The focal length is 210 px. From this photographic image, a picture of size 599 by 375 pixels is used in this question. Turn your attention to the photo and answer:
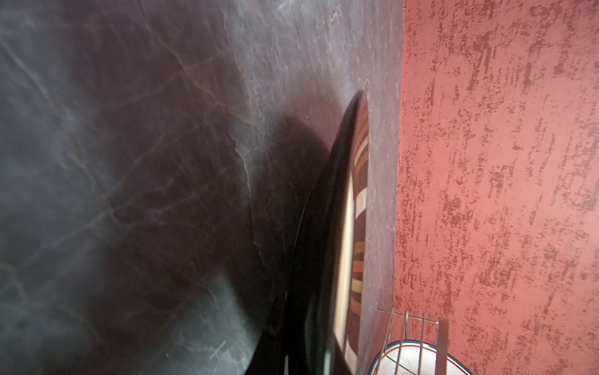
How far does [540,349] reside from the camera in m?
0.45

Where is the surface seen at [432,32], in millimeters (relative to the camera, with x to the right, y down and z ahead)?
(240, -255, 372)

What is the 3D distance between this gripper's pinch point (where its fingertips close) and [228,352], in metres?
0.05

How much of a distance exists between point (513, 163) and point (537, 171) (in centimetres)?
3.4

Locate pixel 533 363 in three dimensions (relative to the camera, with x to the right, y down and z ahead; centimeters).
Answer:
(52.3, 36.6, 46.5)

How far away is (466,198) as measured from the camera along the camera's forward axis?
0.43m

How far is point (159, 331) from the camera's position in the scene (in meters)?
0.08

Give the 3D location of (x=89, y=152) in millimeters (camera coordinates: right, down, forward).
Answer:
(-60, -9, 61)

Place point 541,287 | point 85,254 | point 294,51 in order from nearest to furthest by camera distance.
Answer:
point 85,254, point 294,51, point 541,287

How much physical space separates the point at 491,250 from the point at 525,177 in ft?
0.51

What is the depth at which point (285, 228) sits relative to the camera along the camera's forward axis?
0.14m

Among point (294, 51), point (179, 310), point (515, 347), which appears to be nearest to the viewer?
point (179, 310)

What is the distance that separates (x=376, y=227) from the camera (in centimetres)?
35.1

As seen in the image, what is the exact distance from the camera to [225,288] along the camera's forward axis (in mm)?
104

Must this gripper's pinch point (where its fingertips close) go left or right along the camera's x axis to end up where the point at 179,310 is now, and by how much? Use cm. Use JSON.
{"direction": "left", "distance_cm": 4.8}

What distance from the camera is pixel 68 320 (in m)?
0.06

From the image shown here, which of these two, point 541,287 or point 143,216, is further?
point 541,287

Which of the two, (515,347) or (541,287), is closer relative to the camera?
(541,287)

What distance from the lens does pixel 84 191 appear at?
2.38 inches

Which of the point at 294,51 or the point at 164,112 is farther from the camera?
the point at 294,51

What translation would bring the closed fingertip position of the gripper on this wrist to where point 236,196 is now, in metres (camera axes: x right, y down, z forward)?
(-0.029, -0.046, 0.010)

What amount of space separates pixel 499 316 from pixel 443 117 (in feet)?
1.43

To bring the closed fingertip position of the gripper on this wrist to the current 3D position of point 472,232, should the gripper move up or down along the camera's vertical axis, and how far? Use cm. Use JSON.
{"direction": "down", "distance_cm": 4.0}

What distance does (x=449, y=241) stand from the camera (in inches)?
18.75

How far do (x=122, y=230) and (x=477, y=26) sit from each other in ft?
1.67

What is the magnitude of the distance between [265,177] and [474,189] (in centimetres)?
47.3

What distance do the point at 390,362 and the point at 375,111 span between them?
0.38m
